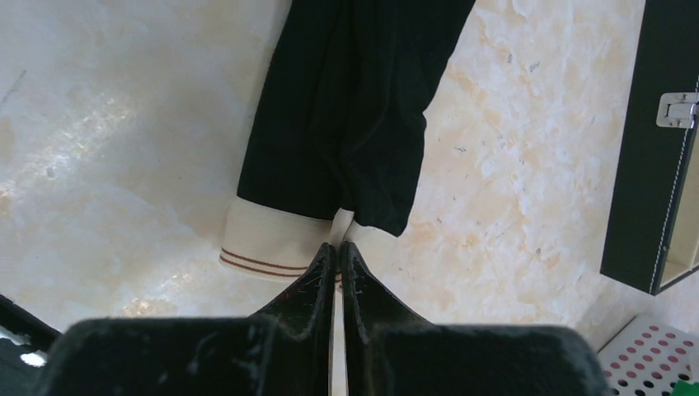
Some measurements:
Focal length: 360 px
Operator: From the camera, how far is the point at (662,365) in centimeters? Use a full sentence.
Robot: The distance from the camera to the point at (662,365) comes out to 37.5 centimetres.
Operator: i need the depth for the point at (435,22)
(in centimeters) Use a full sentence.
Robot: The point at (435,22) has a depth from the camera of 19.2 centimetres.
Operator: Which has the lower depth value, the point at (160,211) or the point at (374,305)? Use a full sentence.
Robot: Between the point at (160,211) and the point at (374,305), the one closer to the camera is the point at (374,305).
